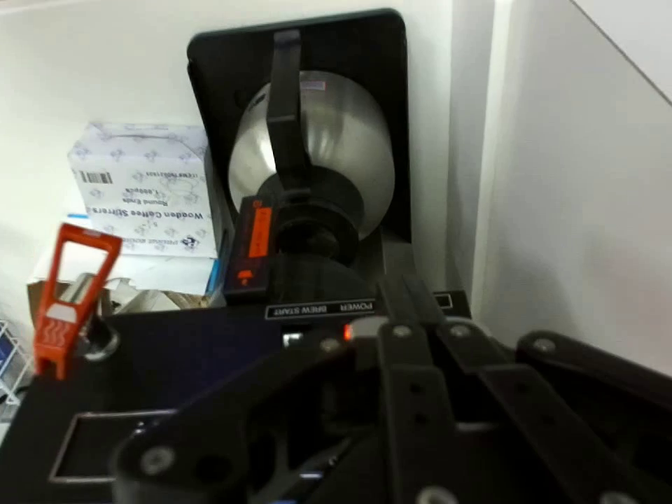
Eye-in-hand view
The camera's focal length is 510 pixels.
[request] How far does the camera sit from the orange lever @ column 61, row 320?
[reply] 21.6 centimetres
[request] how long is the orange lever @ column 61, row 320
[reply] 6.0 centimetres
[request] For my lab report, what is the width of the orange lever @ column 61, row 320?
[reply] 2.1 centimetres
